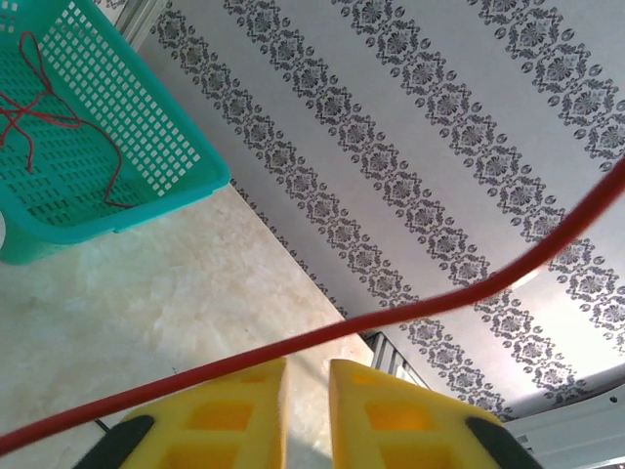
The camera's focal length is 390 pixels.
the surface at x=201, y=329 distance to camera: 44.2 centimeters.
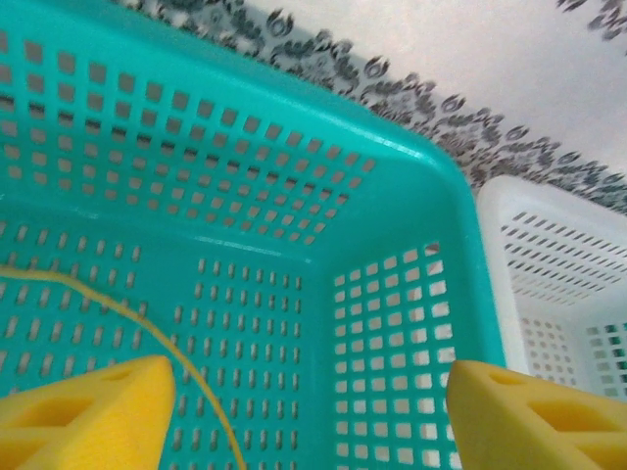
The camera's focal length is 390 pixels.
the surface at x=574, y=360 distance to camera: 34.3 centimeters.
